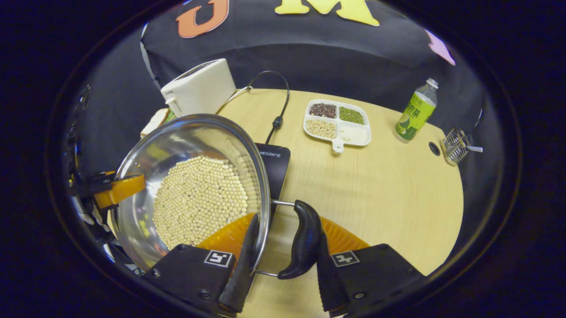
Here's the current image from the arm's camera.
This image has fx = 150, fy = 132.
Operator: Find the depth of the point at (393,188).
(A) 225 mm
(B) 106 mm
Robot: (A)
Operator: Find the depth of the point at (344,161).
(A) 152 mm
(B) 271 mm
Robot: (B)
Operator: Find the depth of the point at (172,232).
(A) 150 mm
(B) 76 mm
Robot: (A)
